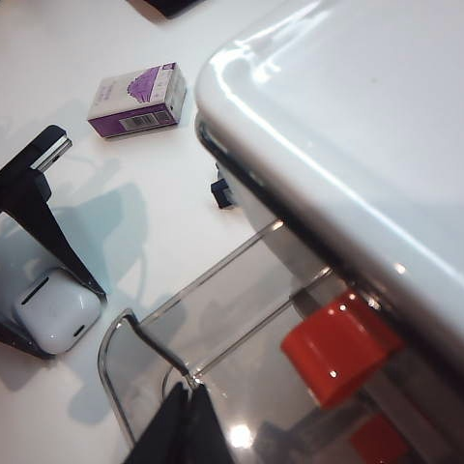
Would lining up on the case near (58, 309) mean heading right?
no
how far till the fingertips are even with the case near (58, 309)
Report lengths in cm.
roughly 13.7 cm
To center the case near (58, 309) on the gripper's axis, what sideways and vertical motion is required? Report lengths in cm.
9.9 cm to the left, 9.7 cm down
